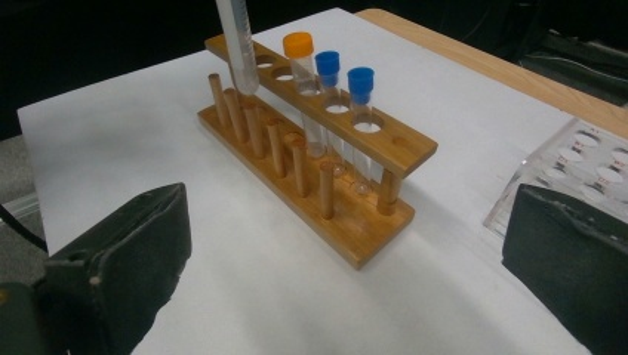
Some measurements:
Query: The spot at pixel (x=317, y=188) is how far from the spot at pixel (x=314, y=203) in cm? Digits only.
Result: 1.5
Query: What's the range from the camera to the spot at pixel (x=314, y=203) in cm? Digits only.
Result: 26.4
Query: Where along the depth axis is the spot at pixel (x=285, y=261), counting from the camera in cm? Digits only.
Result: 24.6
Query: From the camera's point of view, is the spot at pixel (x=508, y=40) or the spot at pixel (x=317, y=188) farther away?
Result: spot at pixel (x=508, y=40)
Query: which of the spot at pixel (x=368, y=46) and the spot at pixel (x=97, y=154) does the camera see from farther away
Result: spot at pixel (x=368, y=46)
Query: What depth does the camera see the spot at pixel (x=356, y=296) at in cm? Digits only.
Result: 22.6
